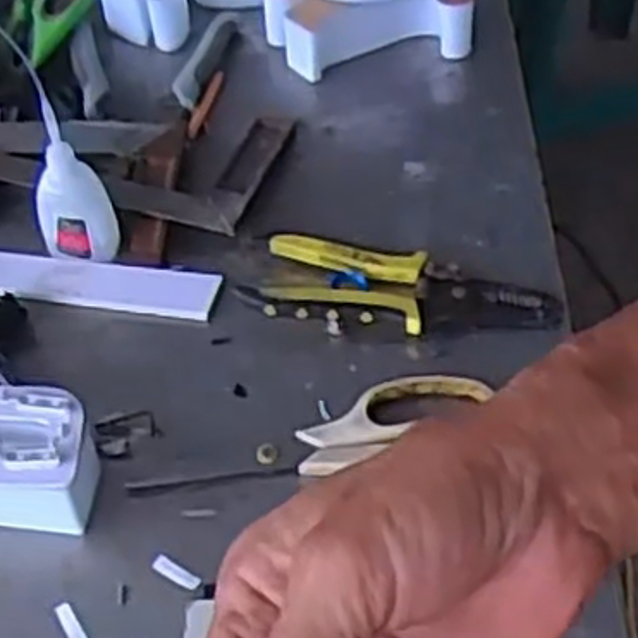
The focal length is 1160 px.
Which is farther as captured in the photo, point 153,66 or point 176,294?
point 153,66

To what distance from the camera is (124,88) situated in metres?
0.81

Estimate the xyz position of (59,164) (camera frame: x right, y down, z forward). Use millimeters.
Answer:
(-144, -86, 637)

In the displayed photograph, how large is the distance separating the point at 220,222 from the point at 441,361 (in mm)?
154

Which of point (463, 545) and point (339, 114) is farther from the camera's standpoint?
point (339, 114)

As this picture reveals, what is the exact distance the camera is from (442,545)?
0.28m

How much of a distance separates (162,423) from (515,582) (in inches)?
13.04

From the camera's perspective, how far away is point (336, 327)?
635mm

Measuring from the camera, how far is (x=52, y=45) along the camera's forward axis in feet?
2.61

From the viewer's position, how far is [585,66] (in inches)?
71.12

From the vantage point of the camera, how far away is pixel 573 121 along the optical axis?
1780 millimetres

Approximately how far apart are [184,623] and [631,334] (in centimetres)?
28.8

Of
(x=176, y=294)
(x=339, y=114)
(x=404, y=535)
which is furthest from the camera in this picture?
(x=339, y=114)

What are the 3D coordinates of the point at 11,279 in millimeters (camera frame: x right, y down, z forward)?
(-179, -23, 668)

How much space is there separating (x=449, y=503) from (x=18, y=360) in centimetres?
39.8

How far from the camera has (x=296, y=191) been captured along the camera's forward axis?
0.70m

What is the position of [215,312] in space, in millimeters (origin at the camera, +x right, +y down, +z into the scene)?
(-58, -4, 651)

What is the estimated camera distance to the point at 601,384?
31.4 centimetres

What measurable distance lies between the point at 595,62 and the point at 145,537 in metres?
1.44

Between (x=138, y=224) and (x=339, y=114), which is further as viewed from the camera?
(x=339, y=114)

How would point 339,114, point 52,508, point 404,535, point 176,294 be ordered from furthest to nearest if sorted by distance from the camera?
point 339,114, point 176,294, point 52,508, point 404,535

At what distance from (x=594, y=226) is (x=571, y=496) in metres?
1.52

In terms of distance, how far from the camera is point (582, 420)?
30.6 centimetres
